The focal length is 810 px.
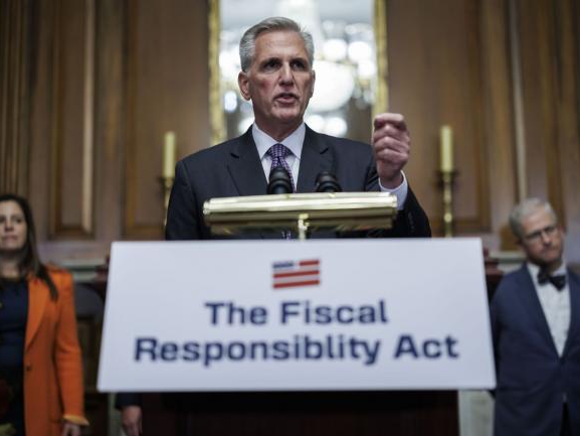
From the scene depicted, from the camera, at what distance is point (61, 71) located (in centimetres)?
482

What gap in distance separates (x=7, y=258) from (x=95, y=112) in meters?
1.26

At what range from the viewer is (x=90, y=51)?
4.82 meters

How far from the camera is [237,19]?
4.88 m

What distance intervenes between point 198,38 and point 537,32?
2.02m

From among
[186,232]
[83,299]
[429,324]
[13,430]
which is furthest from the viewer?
[83,299]

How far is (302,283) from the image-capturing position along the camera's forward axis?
3.98 feet

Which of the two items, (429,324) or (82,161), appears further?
(82,161)

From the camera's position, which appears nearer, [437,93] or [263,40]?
[263,40]

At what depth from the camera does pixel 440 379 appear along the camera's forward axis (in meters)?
1.18

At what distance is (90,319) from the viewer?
14.5ft

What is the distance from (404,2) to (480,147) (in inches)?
39.7

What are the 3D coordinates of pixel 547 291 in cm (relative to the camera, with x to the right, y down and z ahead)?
(120, 34, 377)

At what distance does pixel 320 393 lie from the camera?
1.31 m

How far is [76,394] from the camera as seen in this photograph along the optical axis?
3.65m

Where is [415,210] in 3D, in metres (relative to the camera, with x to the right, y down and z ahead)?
(0.27, -0.02, 1.75)

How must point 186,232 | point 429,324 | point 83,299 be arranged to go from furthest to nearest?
point 83,299, point 186,232, point 429,324

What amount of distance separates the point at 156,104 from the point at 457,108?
1.79 meters

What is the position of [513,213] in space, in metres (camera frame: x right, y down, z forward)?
(1.13, -0.02, 4.08)

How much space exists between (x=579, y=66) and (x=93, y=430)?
3.40m

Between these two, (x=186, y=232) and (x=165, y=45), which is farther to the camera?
(x=165, y=45)

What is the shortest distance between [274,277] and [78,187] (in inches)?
146

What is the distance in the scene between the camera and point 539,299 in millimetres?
3676
